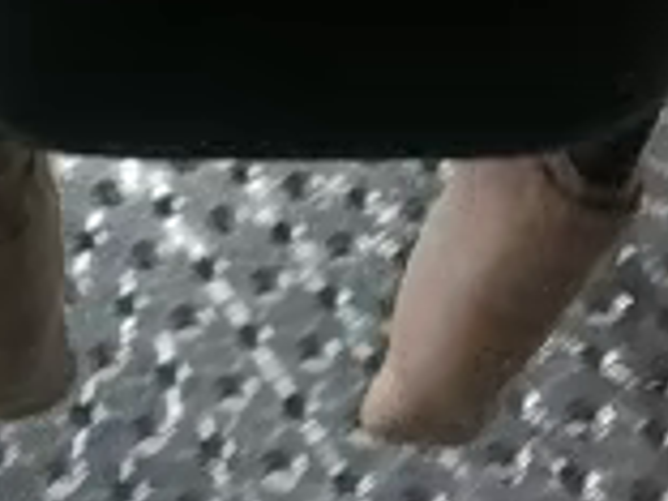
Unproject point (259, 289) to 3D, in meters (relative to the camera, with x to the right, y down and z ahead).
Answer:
(-0.017, 0.009, 0.293)

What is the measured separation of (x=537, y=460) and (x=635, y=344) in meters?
0.036

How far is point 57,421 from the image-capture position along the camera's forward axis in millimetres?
266

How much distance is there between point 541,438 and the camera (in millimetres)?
272

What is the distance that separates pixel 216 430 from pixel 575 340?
0.260 feet

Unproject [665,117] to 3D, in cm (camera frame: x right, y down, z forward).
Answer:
(7.8, -3.1, 32.3)

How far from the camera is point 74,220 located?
0.296 metres

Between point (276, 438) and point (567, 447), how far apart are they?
0.059 metres

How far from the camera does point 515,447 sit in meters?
0.270

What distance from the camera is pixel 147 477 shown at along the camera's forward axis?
0.855 feet

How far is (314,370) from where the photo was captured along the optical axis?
27.8 centimetres

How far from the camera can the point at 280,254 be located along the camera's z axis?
29.5cm

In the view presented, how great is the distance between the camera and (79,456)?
0.859ft

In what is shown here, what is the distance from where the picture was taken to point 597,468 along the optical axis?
10.55 inches

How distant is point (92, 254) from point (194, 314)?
0.093 feet

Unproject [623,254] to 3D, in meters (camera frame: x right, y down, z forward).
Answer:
(0.063, 0.001, 0.299)
